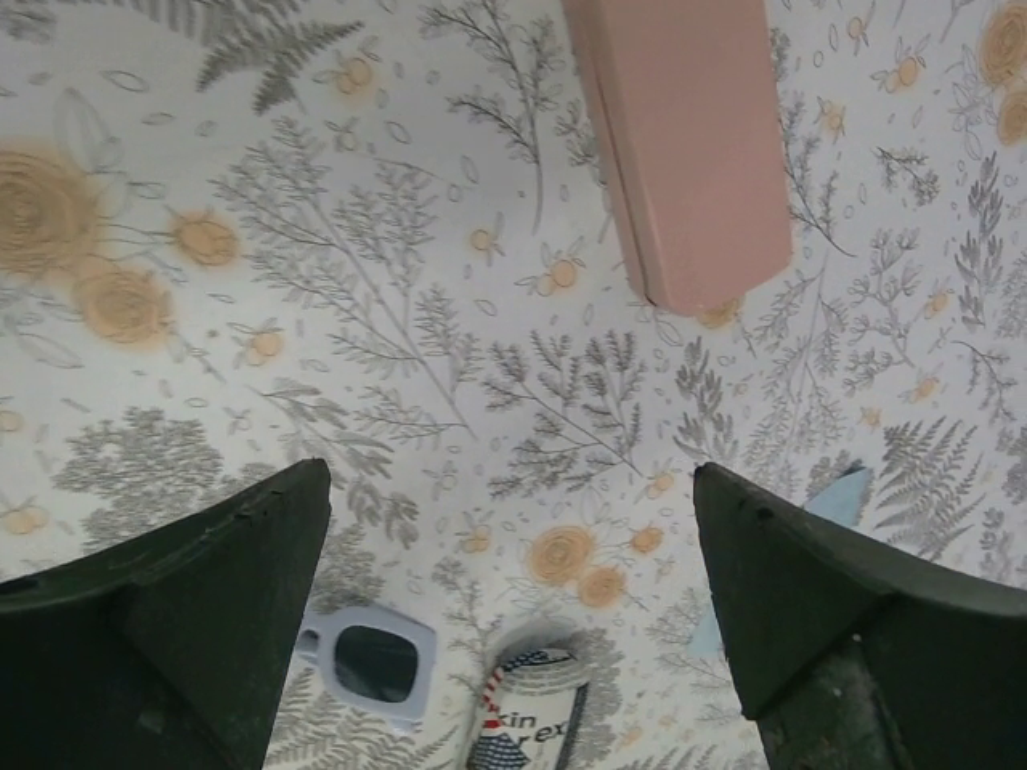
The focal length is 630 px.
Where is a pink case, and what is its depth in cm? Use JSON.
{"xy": [676, 71], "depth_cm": 23.7}
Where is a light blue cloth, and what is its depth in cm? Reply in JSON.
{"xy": [836, 504], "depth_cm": 40.3}
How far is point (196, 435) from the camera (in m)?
0.257
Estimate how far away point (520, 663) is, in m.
0.342
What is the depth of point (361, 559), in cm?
30.5
